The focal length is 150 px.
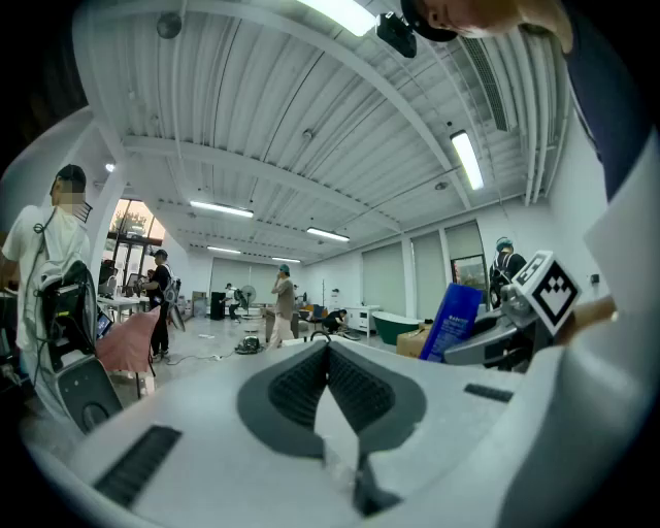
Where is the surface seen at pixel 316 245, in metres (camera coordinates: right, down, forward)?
(-0.423, -0.584, 5.395)

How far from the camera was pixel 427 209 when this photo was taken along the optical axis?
9.650 feet

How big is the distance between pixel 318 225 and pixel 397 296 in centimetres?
277.6

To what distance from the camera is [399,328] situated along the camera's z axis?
9.327 ft

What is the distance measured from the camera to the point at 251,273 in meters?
5.194

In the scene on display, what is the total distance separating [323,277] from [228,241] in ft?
12.477

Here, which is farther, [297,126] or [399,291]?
[399,291]

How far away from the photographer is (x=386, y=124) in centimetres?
132.3

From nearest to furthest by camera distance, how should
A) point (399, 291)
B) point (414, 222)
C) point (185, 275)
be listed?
point (414, 222) → point (399, 291) → point (185, 275)

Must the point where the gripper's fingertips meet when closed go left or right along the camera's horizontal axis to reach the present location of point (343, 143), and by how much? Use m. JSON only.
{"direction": "right", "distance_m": 0.186}

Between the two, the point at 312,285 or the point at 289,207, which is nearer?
the point at 289,207

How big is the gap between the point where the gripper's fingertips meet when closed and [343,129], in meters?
2.057

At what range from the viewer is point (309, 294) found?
6.657m

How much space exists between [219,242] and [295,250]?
2639 millimetres

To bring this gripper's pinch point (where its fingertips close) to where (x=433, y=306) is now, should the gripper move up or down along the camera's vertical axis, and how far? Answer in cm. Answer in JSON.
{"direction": "down", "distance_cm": 94.5}

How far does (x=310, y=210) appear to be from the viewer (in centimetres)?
323.0

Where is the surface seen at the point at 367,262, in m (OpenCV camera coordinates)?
(1.254, -0.005, 4.851)

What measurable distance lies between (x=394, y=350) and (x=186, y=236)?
6424 mm

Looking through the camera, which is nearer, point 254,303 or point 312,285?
point 254,303

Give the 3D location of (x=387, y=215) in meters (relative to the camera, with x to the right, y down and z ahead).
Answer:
(1.334, -1.079, 3.311)

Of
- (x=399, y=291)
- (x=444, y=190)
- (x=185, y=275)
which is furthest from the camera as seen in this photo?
(x=185, y=275)

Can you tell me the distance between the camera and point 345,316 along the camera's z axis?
4524 millimetres

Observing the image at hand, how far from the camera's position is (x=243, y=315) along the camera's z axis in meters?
5.400

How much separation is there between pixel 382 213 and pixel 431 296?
7.204 ft

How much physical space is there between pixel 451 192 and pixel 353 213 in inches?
79.03

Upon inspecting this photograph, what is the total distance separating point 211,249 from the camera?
15.440 ft

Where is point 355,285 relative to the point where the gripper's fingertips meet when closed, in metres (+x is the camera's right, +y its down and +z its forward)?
(0.870, 0.680, 4.857)
